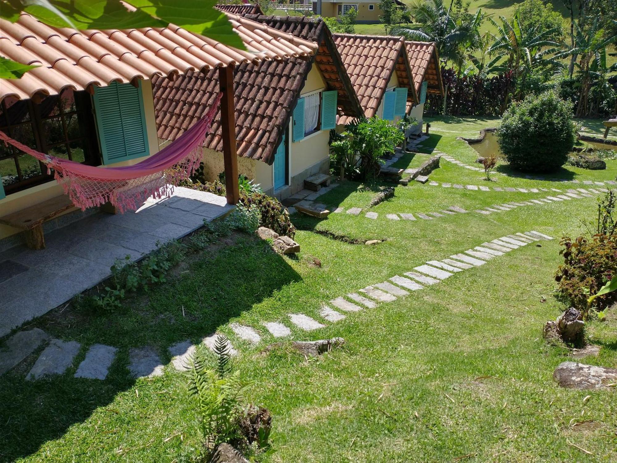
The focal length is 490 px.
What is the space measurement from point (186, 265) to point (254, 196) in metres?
2.30

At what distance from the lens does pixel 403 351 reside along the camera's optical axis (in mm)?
5160

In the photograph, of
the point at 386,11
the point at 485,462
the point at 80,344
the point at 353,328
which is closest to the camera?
the point at 485,462

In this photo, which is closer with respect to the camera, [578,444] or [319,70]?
[578,444]

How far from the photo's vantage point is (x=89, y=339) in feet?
15.3

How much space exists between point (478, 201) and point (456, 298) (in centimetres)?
590

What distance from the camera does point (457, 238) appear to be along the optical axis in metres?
9.38

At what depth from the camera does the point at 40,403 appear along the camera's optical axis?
383 cm

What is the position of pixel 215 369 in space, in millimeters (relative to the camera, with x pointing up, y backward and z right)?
(-1085, -3820, -733)

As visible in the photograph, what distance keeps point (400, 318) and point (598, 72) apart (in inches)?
840

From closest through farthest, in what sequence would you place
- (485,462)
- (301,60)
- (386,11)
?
(485,462), (301,60), (386,11)

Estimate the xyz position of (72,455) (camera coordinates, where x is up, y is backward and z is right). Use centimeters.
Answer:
(-158, -344, -167)

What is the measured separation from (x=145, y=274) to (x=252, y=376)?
195 centimetres

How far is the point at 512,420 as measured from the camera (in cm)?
372

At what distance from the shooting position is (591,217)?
35.6ft

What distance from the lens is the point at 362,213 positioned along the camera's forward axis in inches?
410

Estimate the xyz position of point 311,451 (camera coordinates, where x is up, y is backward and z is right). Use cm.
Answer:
(-157, -346, 2)

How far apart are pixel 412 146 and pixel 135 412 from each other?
15.2 meters

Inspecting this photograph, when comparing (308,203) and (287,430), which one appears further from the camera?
(308,203)

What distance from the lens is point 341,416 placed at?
3859mm

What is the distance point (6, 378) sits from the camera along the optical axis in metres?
4.02

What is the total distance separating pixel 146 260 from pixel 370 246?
4.26m
